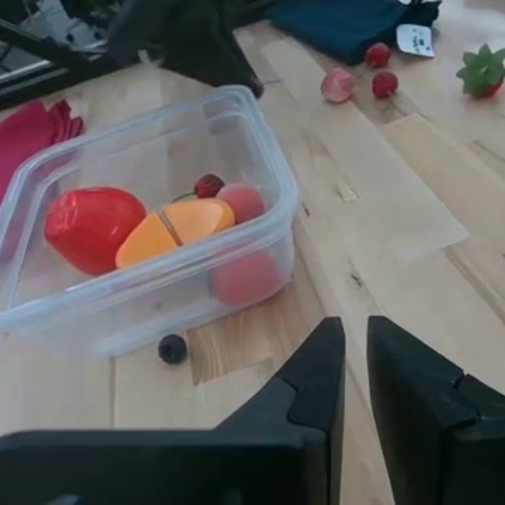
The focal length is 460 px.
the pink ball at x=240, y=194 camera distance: 0.30 metres
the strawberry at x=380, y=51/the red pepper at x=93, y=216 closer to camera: the red pepper
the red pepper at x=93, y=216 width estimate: 0.05 metres
